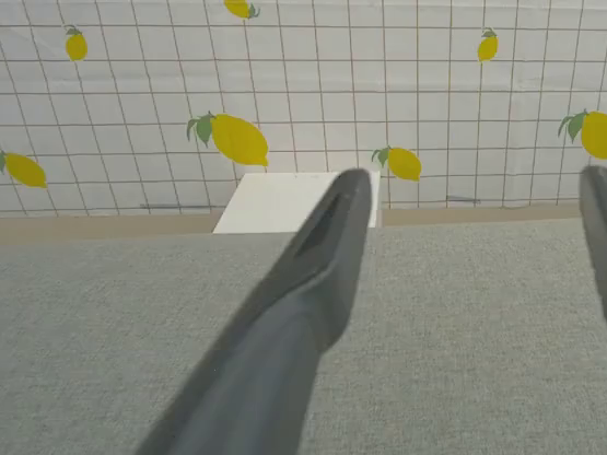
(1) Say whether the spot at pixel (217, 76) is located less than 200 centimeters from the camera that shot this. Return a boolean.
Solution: true
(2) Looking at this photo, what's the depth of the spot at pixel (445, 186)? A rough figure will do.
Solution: 91 centimeters
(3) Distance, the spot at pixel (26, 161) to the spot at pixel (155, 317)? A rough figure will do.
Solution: 76 centimeters
